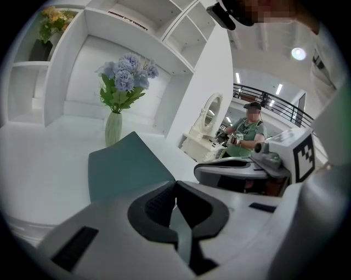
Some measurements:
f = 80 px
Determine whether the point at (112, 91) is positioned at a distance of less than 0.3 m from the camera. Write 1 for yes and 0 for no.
1

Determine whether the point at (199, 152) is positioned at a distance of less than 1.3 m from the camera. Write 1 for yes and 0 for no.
1

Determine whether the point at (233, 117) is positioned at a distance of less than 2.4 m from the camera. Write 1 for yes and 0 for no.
0

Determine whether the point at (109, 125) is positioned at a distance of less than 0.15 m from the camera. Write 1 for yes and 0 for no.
0

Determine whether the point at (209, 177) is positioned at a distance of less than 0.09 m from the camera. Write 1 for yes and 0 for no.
0

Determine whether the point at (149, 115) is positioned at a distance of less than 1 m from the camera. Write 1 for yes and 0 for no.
1

